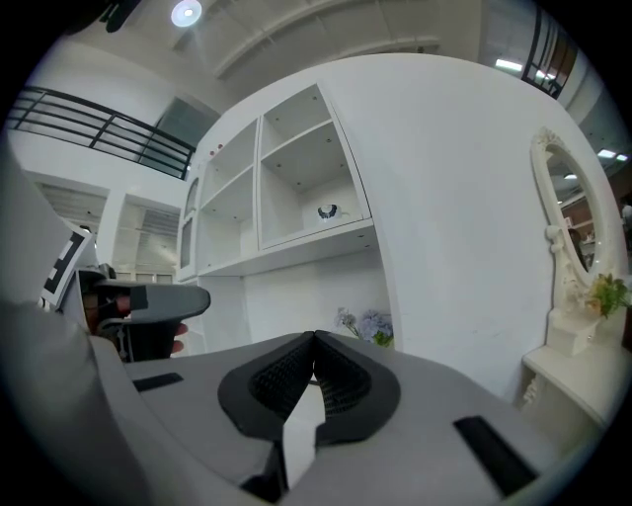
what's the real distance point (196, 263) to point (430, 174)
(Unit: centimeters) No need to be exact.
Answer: ~100 centimeters
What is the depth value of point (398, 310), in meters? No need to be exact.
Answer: ~0.22 meters
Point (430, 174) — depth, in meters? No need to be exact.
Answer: ~0.42 meters
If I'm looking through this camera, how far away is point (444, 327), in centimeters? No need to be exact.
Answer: ~35 centimeters
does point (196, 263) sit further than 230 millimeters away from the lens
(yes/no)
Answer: yes
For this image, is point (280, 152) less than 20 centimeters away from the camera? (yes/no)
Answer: no
